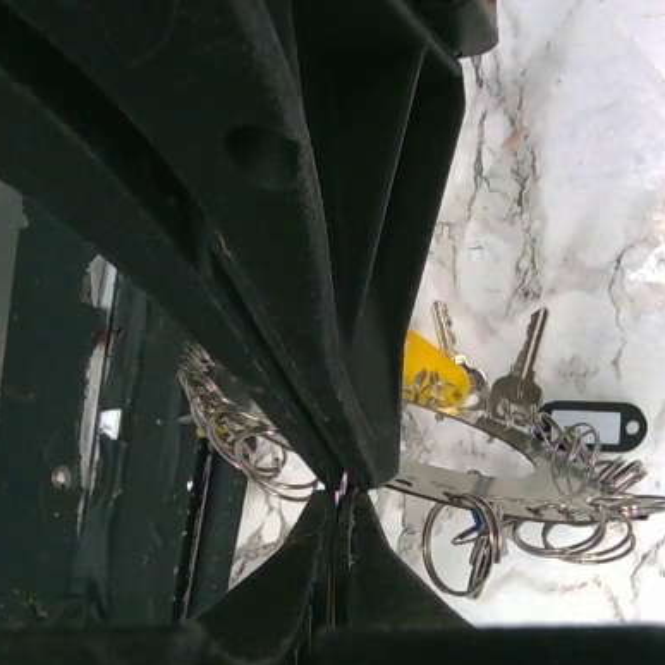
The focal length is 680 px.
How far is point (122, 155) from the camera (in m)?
0.08
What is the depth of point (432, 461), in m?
0.32
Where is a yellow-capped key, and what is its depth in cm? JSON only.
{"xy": [437, 382], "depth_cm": 30.4}
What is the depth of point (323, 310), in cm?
9.7
